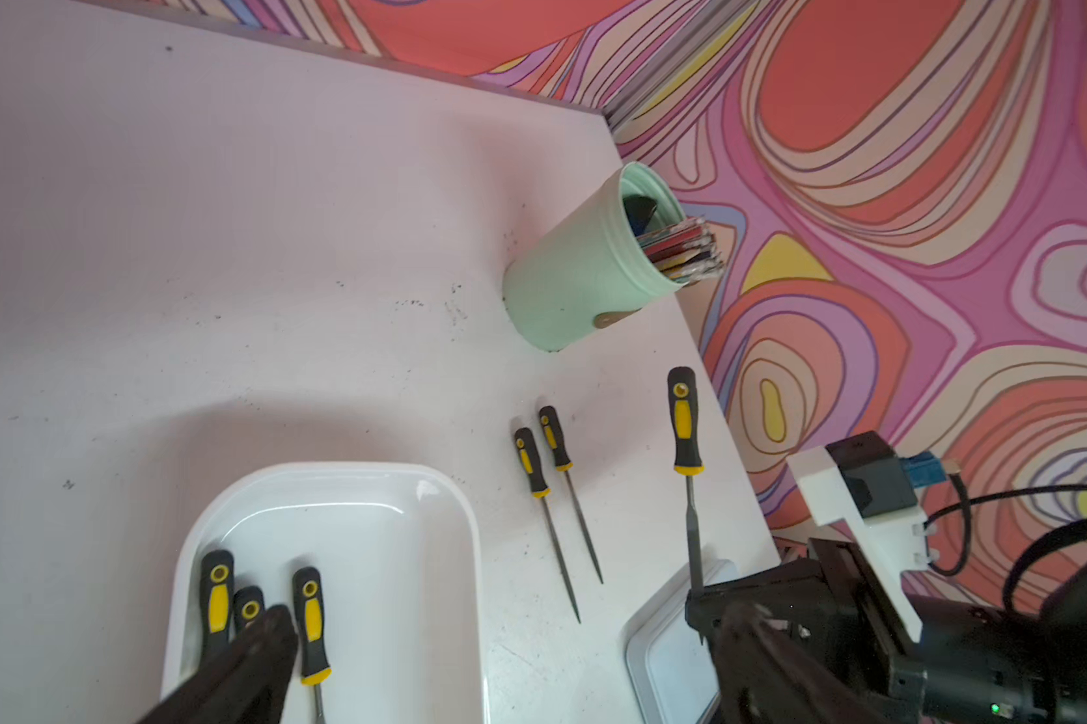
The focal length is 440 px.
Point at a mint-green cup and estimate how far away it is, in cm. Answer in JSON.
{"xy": [582, 280], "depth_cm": 38.3}
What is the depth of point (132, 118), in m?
0.297
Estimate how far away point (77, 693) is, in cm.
21.3
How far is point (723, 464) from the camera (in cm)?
63.4
